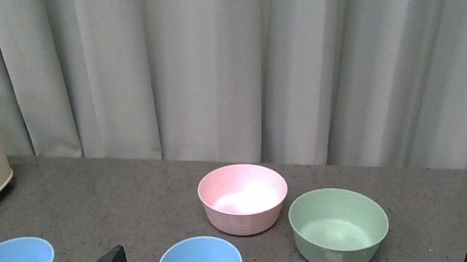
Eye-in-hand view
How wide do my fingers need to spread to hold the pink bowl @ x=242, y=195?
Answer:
Maybe 11.4 centimeters.
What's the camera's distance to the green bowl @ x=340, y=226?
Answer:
Looks like 54.7 centimeters.
